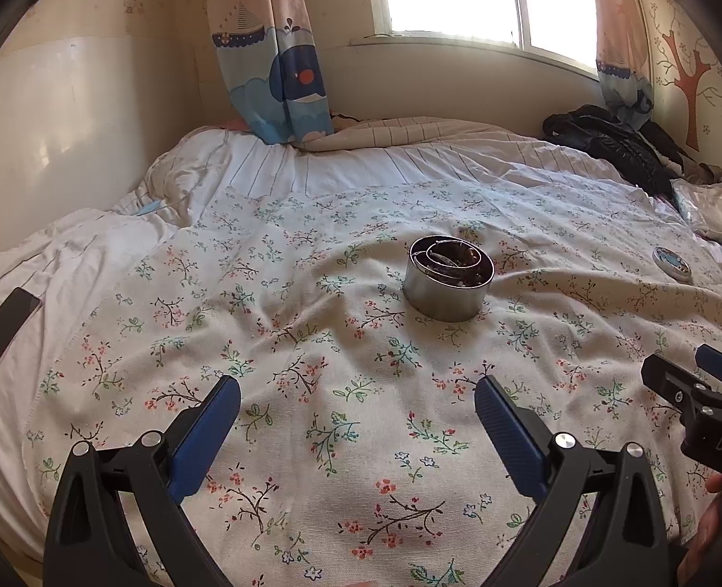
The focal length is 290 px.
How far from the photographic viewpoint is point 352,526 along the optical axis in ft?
0.429

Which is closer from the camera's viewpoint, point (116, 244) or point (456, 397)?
point (456, 397)

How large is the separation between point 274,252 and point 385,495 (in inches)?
14.64

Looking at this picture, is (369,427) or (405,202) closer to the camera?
(369,427)

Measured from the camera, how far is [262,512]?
0.152 m

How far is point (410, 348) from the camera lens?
0.265 metres

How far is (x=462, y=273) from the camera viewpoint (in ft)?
0.985

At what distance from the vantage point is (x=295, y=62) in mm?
739

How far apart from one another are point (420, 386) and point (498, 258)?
22.1 centimetres

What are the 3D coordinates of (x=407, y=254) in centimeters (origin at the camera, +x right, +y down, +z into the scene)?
(6.1, -5.2, 38.1)

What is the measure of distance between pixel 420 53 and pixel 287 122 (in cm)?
60.1

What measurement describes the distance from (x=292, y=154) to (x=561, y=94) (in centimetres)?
121.5

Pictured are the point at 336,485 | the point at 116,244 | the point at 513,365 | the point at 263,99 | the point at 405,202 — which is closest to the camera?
the point at 336,485

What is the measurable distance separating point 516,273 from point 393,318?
0.176 meters

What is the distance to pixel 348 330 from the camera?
0.289 meters

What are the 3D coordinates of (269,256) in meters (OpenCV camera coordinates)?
(-0.135, -0.055, 0.417)

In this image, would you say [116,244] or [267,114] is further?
[267,114]

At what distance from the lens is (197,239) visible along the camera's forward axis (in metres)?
0.431

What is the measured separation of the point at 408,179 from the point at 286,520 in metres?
0.684

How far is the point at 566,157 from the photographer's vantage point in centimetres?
67.3

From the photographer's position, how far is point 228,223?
0.536 m

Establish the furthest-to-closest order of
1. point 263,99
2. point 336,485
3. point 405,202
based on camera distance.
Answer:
point 263,99 > point 405,202 > point 336,485

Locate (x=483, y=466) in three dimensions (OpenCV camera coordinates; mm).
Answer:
(87, 120, 164)
